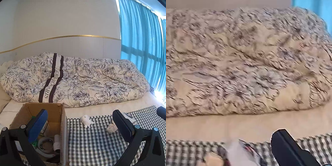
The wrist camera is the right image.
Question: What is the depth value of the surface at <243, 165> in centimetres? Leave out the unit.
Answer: 32.4

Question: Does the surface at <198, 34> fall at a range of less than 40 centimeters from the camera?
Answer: No

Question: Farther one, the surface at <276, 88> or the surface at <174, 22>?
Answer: surface at <174, 22>

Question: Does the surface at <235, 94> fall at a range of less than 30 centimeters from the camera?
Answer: No

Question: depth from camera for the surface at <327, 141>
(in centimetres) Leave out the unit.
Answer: 47.0

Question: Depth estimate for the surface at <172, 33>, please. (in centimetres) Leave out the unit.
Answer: 83.8

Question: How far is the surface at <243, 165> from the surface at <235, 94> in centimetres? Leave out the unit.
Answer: 26.3

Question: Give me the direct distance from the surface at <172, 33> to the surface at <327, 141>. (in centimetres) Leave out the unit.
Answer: 82.1

